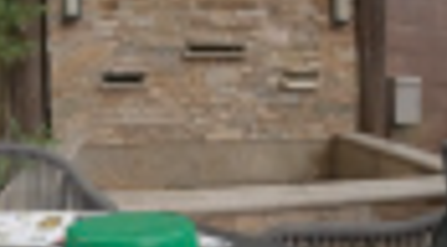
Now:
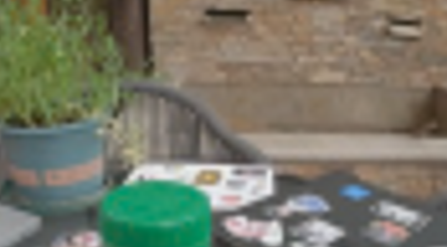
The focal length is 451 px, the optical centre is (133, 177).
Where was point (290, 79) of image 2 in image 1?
[186, 139]
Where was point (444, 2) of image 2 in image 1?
[341, 53]
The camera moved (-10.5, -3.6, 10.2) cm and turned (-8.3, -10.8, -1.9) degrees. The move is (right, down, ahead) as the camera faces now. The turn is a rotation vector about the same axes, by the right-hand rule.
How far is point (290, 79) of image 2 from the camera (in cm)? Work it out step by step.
Match in image 1: (186, 139)
Lens distortion: too large to triangulate
Depth ≈ 320.4 cm
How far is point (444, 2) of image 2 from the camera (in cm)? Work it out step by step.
Match in image 1: (341, 53)
Lens distortion: too large to triangulate
Depth ≈ 276.8 cm
